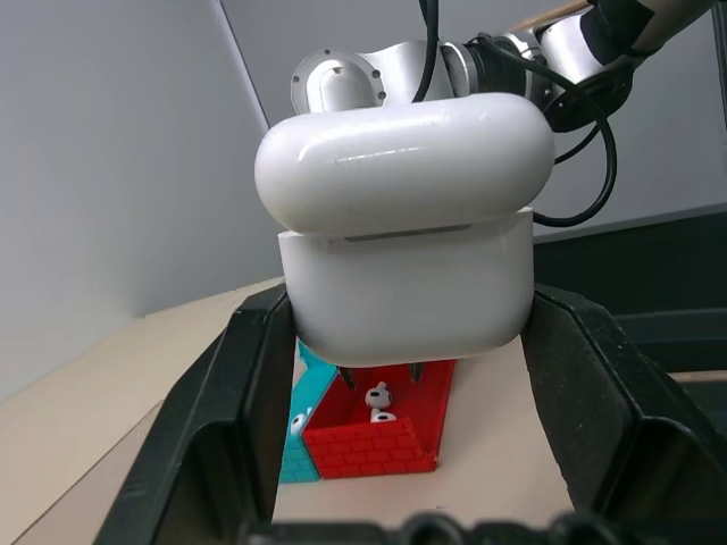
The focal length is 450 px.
d_depth(the point at <358, 403>, the point at <634, 491>)	25.3 centimeters
d_depth(the point at <314, 374>, the point at <440, 60>)	9.3 centimeters
d_depth(the point at <400, 53>, the point at <593, 377>)	22.0 centimeters
the point at <577, 397> distance from lens	7.0 centimeters
dist the point at <358, 403> to the point at <314, 374>	8.1 centimeters
